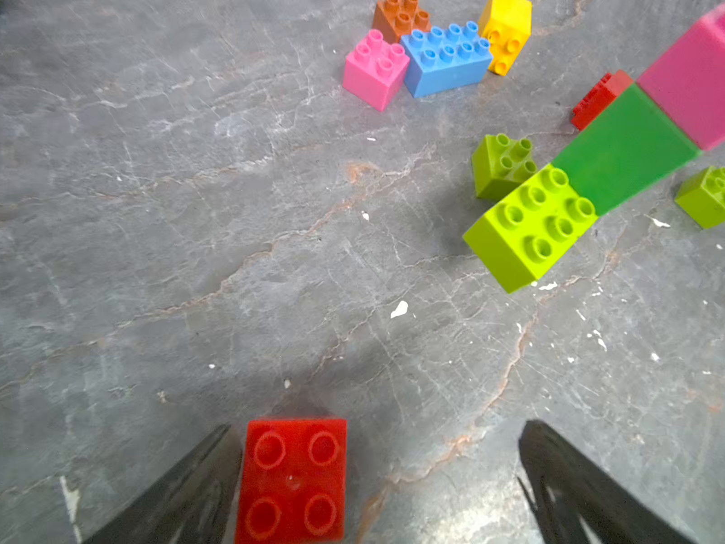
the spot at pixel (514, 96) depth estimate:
0.237 m
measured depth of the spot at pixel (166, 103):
0.176 m
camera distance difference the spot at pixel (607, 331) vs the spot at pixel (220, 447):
0.090 m
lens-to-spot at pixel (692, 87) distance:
0.089 m
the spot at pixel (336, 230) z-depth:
0.170 m
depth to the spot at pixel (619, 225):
0.213 m
